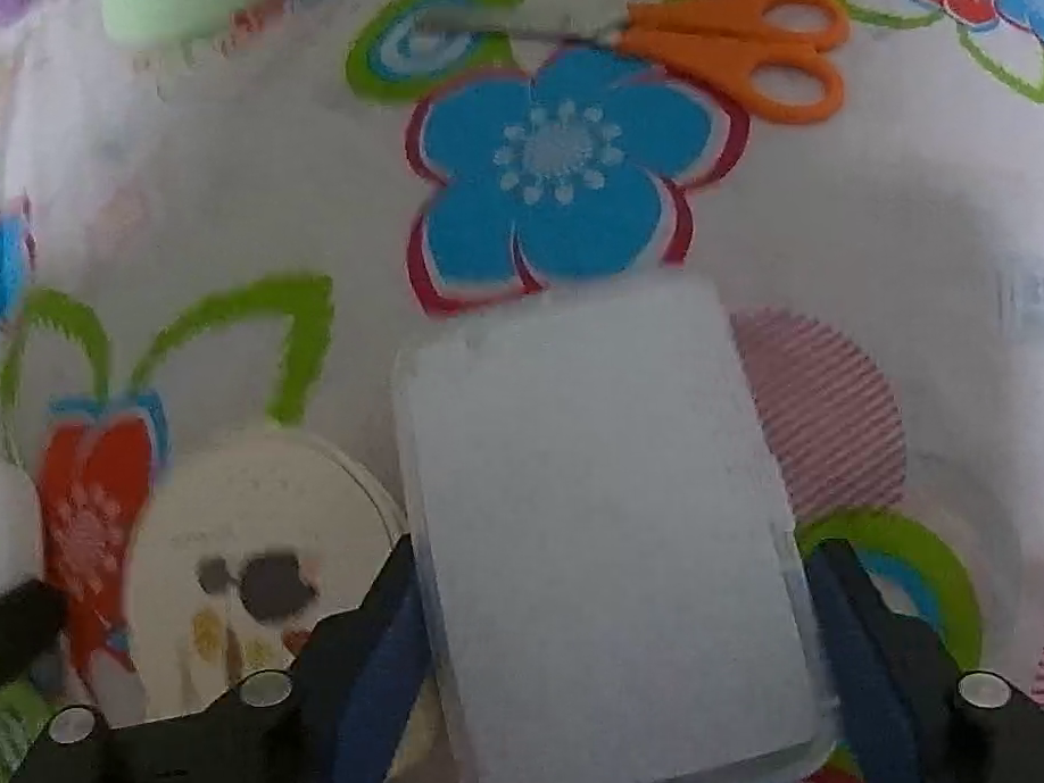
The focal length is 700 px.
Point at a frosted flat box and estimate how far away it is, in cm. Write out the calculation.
Location: (613, 563)
Edge pixels: (423, 595), (792, 513)
Size in the image = sqrt((792 - 423)^2 + (595 - 513)^2) = 378 px
Real size ≈ 5.7 cm
Distance from the camera = focal length * real size / size in the image = 700 * 5.7 / 378 = 10.6 cm
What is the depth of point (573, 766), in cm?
8.7
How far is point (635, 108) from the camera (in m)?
0.17
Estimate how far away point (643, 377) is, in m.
0.11
